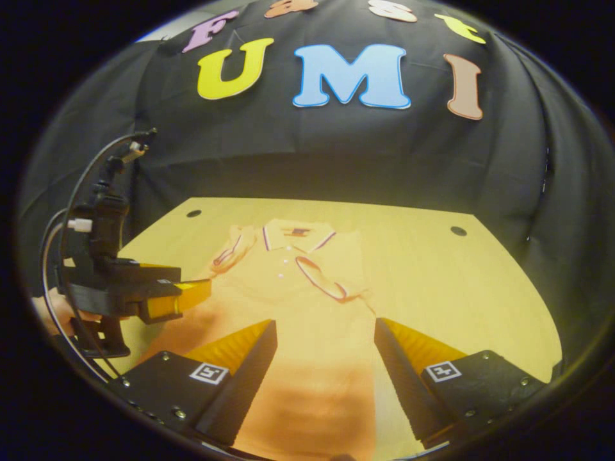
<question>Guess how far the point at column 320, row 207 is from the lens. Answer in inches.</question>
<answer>24.6</answer>
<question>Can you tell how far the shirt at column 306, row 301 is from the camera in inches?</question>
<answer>12.1</answer>
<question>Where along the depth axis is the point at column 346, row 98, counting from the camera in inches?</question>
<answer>19.0</answer>
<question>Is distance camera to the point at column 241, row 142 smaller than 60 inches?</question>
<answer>yep</answer>
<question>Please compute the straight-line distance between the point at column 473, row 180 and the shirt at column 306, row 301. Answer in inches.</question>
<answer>27.1</answer>
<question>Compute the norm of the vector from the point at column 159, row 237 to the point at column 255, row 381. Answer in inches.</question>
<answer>22.7</answer>
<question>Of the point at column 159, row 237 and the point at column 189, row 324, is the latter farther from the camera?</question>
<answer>nope</answer>
